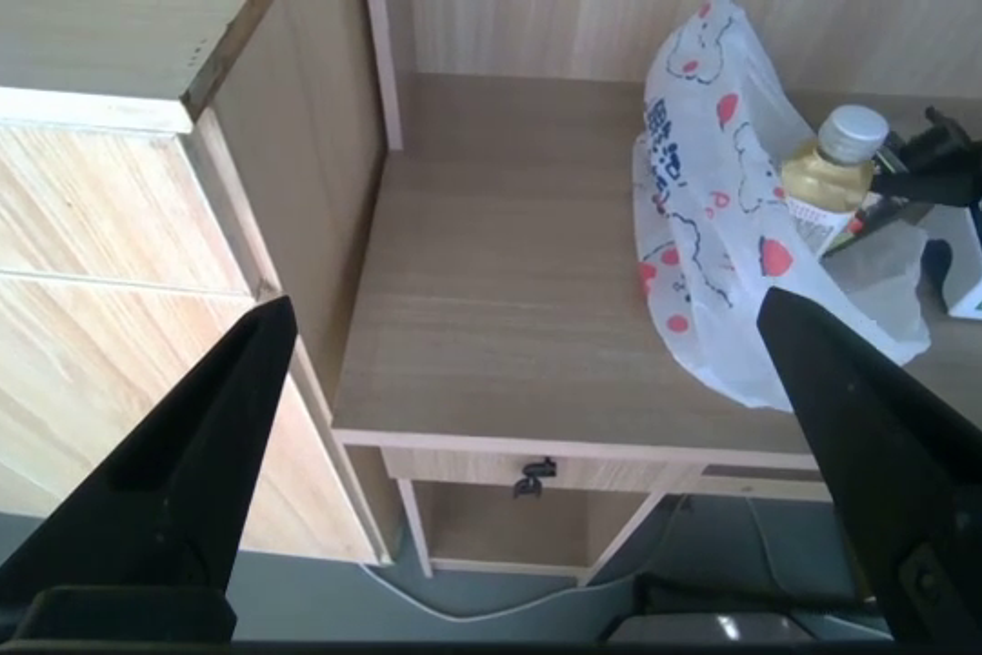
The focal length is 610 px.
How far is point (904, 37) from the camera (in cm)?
66.6
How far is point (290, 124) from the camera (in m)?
0.413
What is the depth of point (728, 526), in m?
1.153
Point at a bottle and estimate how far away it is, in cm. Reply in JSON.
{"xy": [826, 173], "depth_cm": 43.6}
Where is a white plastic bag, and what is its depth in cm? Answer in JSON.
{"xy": [721, 246], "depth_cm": 46.8}
